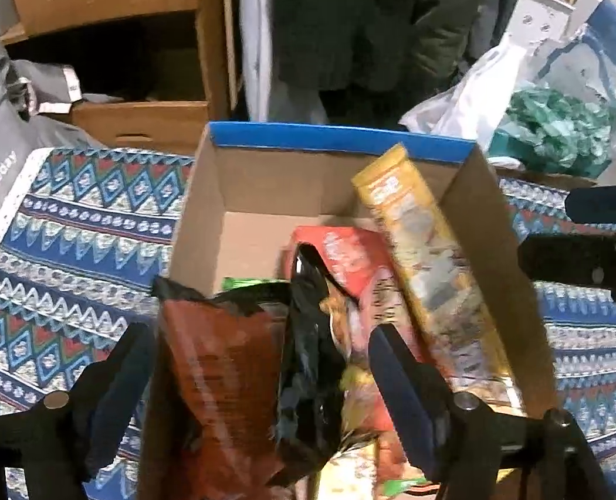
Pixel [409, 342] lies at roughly 8.1 in from the camera.
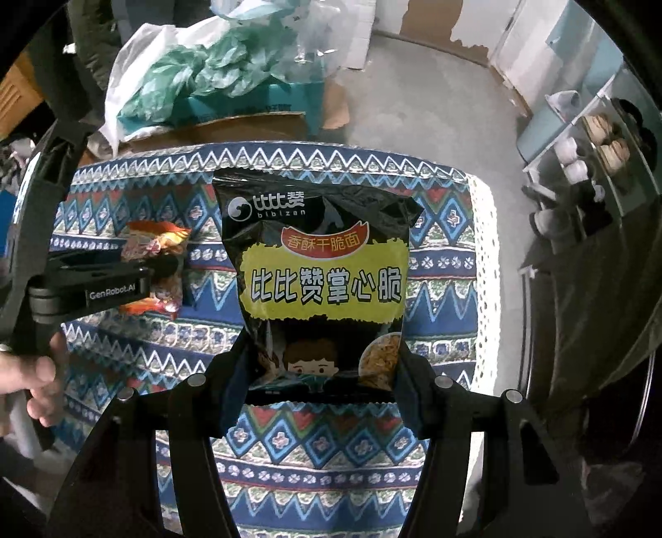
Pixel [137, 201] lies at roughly 9.0 in from the camera.
